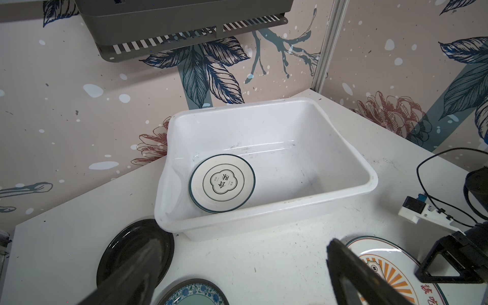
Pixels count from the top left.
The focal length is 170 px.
- Turning the photo upside down by spinning it 180 degrees, on which side would the black plate seen at 145,230 appear, right or left?
= right
- If you pull the black plate seen at 145,230 toward the centre of the photo, on which side of it are you, right or left?
= right
